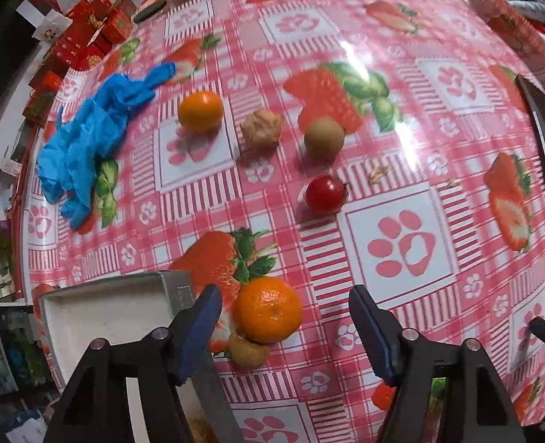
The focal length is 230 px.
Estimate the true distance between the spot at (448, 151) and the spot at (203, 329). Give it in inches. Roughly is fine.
~8 inches
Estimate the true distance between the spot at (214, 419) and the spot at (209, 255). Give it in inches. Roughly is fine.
~4 inches
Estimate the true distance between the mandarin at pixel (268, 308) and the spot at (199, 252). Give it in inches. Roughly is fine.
~3 inches
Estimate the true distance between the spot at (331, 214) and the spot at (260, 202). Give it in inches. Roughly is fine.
~2 inches
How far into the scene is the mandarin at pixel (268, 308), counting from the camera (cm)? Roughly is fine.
~11 centimeters
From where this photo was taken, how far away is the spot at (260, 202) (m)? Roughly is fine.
~0.15 meters
